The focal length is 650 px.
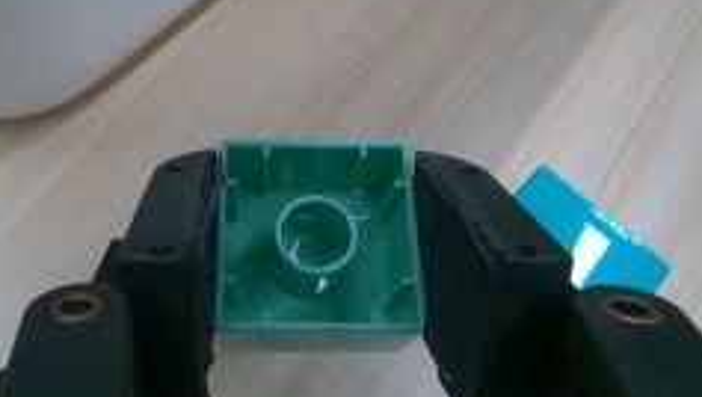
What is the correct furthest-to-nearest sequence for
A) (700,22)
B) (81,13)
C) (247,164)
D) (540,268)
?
(700,22)
(81,13)
(247,164)
(540,268)

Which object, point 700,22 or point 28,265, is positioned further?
point 700,22

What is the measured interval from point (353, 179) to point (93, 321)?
4.8 cm

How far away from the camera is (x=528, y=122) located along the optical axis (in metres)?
0.185

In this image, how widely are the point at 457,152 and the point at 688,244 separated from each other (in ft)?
0.205

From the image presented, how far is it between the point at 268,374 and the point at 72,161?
7.2 cm

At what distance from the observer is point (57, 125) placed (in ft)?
0.516

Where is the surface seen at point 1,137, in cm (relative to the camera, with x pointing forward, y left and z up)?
(15.3, 8.9, 1.5)

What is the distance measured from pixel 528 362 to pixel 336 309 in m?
0.026

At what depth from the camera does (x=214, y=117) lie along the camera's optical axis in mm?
167

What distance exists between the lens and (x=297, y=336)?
8.6 cm

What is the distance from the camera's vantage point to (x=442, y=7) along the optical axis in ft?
0.649

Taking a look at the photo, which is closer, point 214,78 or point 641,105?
point 214,78

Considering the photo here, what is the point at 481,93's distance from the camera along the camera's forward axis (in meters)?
0.186

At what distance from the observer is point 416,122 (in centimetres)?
17.8

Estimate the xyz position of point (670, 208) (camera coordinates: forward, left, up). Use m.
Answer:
(0.181, -0.083, -0.002)

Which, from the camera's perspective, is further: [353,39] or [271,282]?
[353,39]

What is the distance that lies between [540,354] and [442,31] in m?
0.135

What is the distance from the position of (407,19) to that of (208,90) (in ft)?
0.211

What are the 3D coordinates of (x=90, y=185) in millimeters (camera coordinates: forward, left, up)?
(152, 65, 3)

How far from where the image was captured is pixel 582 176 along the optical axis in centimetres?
18.0

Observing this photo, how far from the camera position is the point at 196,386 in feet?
0.249

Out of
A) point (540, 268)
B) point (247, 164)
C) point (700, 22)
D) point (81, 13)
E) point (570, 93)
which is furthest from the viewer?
point (700, 22)
